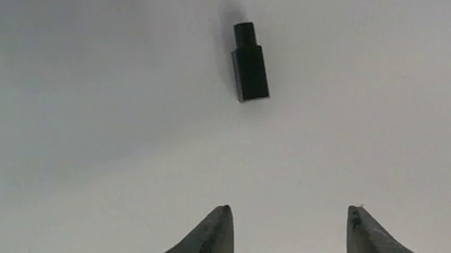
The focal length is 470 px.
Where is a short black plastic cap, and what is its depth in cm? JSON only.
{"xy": [249, 64], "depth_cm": 20.3}
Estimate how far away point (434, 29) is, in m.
0.24
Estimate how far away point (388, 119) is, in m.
0.24
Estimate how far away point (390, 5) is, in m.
0.23
